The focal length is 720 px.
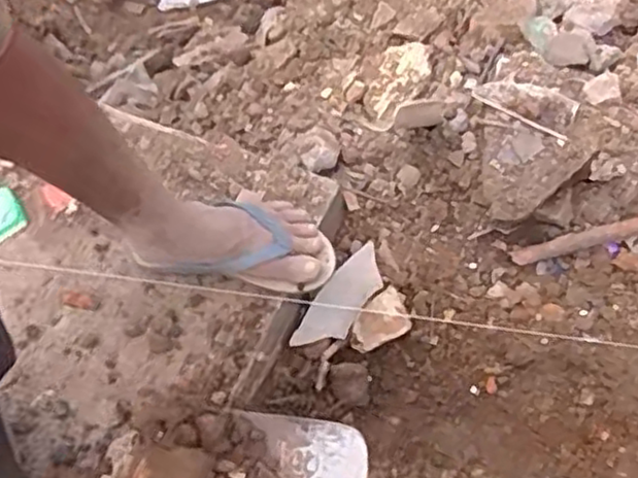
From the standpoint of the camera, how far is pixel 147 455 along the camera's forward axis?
2.177 feet

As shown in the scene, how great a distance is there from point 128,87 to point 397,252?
730 mm

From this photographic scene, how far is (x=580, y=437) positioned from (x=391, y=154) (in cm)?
48.9

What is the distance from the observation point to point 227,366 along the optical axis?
919 millimetres

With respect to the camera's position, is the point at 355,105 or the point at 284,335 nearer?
the point at 284,335

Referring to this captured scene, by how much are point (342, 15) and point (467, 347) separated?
679 mm

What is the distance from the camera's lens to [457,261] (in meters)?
1.01

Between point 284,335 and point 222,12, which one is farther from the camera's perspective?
point 222,12

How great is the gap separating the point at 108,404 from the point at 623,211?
2.333ft

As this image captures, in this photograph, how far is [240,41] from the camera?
1.46 m

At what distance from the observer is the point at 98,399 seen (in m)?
0.93

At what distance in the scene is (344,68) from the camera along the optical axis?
50.33 inches

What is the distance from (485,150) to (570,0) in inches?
13.93

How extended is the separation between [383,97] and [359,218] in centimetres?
20.2

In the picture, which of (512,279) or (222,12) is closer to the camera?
(512,279)

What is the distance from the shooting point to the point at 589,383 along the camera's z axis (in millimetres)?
972

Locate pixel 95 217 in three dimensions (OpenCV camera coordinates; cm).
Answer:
(-31.3, -2.9, 108.8)

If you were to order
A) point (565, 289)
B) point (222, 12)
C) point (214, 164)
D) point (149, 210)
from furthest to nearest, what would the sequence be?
point (222, 12)
point (214, 164)
point (565, 289)
point (149, 210)

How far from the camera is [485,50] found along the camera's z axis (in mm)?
1117

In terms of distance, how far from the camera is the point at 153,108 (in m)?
1.45

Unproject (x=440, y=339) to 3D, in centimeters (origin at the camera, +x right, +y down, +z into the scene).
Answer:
(17.1, 14.1, 99.7)

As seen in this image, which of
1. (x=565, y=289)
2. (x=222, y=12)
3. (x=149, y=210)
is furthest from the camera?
(x=222, y=12)

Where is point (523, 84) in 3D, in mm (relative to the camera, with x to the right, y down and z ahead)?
(281, -213, 966)
